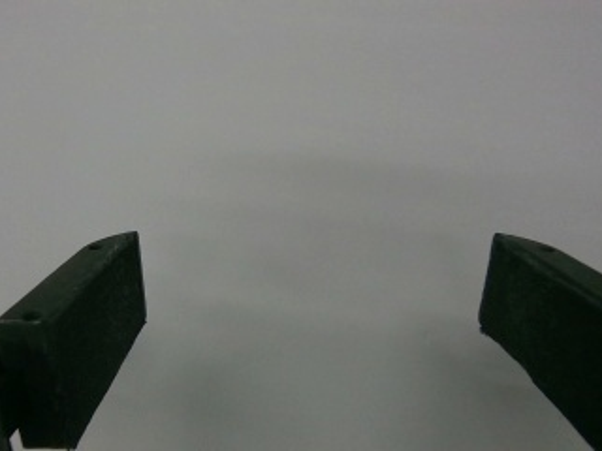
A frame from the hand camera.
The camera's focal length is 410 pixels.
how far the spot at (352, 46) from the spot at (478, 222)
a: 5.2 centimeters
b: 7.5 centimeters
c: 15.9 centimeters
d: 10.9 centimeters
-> d
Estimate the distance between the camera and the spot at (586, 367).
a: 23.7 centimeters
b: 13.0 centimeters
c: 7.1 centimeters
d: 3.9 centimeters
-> c
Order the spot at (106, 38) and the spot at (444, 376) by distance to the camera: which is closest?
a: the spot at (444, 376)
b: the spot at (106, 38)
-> a
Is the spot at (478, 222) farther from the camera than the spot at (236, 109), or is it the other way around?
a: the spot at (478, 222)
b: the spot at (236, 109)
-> b
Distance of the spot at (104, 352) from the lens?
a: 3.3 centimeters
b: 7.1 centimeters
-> b
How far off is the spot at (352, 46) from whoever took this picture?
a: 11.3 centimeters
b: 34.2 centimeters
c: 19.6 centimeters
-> c
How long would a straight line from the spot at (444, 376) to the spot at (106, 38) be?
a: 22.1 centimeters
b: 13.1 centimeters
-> a
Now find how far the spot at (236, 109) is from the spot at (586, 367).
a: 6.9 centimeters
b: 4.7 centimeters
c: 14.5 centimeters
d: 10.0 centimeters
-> c
